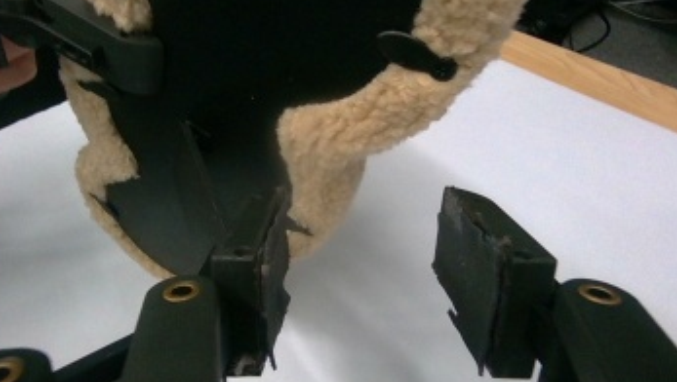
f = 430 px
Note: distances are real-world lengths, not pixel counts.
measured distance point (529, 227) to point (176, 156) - 23.9 cm
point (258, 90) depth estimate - 13.2 cm
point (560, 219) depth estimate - 30.0 cm
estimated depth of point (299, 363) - 24.5 cm
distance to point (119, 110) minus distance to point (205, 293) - 10.5 cm
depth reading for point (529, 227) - 29.8 cm
